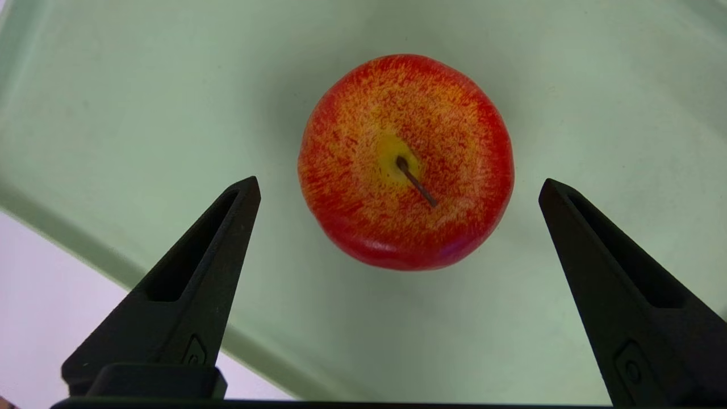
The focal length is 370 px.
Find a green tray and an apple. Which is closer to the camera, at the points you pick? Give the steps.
Green tray: pixel (162, 91), depth ~ 18.6 cm
Apple: pixel (407, 169), depth ~ 11.8 cm
Comparison: 11.8 < 18.6
Closer to the camera: apple
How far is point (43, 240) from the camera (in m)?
0.21
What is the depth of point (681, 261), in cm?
18.3
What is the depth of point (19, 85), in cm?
19.1
